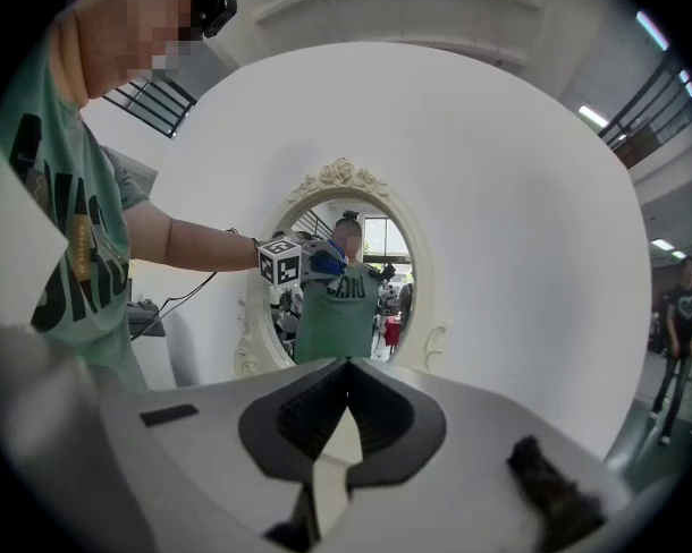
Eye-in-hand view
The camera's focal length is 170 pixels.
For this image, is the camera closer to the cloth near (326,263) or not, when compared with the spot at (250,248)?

No

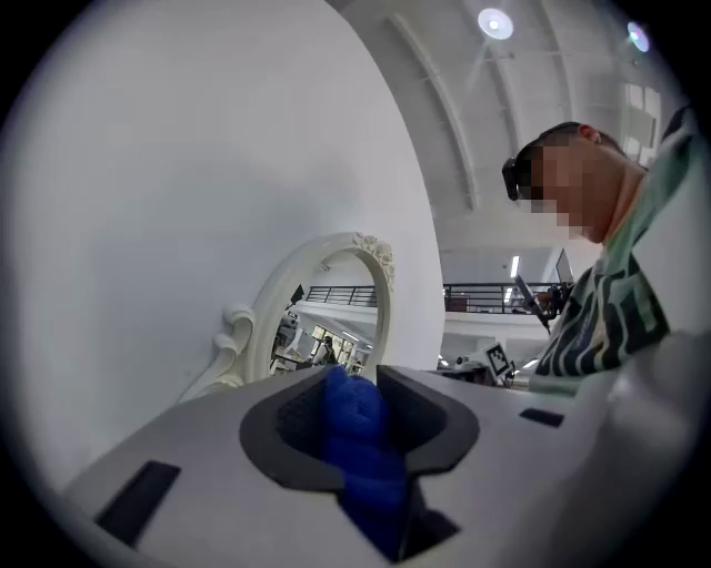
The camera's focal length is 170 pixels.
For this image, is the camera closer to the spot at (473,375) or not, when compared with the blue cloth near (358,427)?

No

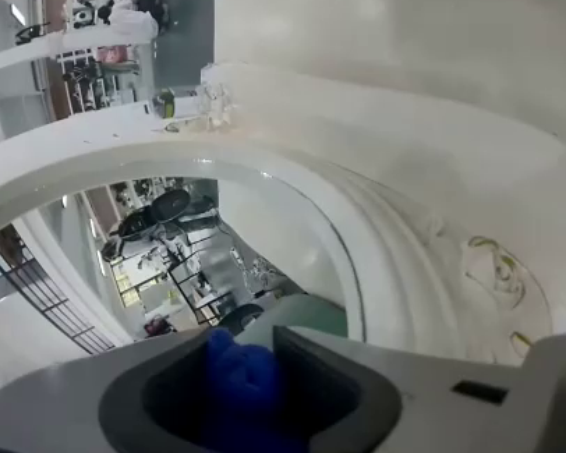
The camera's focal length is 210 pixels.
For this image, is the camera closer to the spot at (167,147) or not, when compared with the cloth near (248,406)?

No

